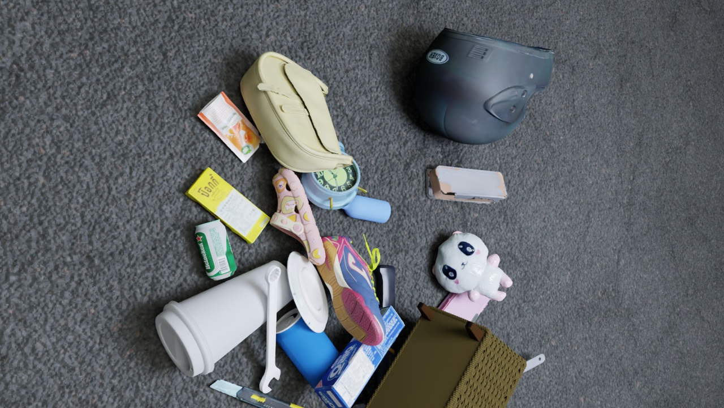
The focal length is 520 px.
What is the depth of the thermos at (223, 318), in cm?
89.1
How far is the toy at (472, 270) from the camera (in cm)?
116.0
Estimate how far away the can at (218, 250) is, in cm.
91.5
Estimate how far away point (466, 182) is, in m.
1.212
